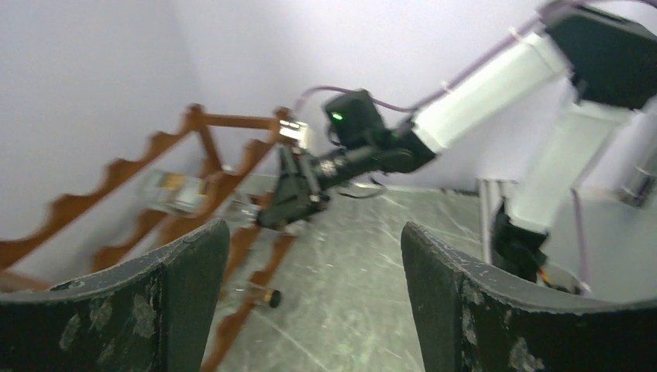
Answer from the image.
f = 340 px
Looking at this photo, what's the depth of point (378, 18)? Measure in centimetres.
65.1 centimetres

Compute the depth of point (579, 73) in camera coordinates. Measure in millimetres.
336 millimetres

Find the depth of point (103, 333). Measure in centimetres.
6.7 centimetres

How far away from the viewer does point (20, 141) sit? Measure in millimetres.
512 millimetres

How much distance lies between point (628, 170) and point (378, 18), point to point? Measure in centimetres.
60.2 centimetres

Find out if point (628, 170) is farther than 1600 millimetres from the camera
no

